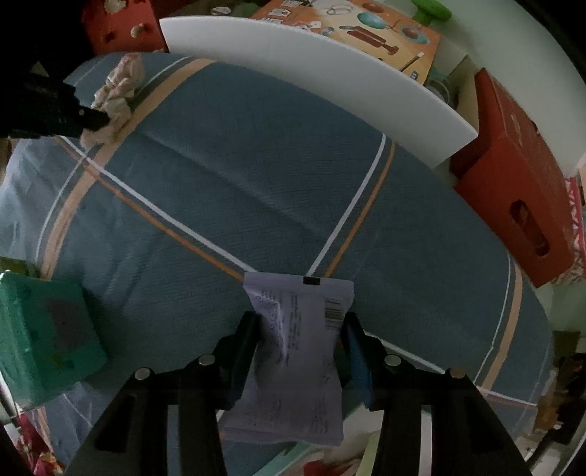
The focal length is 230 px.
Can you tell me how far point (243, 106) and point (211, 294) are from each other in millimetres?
145

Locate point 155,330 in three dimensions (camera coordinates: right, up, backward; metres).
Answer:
(-0.091, -0.046, -0.119)

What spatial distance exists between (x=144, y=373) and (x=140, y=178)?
0.135 metres

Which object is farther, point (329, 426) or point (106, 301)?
point (106, 301)

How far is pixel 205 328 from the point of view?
0.406 ft

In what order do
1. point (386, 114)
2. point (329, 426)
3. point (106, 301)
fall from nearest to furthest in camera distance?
point (329, 426) < point (106, 301) < point (386, 114)

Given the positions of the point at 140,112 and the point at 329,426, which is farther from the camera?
the point at 140,112

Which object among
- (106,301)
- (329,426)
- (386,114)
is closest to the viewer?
(329,426)

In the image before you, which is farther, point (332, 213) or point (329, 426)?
point (332, 213)

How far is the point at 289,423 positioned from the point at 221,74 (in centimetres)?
26.6

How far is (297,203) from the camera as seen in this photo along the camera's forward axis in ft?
0.460

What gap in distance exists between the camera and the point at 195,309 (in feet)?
0.408

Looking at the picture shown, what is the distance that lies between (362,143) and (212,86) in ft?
0.463

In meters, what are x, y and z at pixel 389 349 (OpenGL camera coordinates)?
(0.063, -0.062, -0.135)

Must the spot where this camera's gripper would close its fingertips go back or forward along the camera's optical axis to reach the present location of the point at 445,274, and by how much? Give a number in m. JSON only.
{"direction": "forward", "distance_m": 0.020}

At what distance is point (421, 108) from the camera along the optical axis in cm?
14.7

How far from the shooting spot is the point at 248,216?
0.135m

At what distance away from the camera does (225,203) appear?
0.134 meters

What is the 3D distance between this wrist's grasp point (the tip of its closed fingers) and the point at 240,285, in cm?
4.0

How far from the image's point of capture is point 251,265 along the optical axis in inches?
5.18

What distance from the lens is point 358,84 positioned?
157 millimetres

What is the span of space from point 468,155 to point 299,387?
0.309 m

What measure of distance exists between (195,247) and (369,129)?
16.3 cm

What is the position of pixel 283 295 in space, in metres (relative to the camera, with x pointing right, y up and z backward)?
(-0.007, -0.019, -0.115)

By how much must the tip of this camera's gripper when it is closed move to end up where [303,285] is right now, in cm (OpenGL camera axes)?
(0.3, 2.2, 0.6)

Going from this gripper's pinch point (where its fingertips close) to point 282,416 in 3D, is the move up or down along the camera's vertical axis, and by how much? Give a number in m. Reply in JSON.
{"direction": "down", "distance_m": 0.036}

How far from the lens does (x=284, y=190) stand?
0.460ft
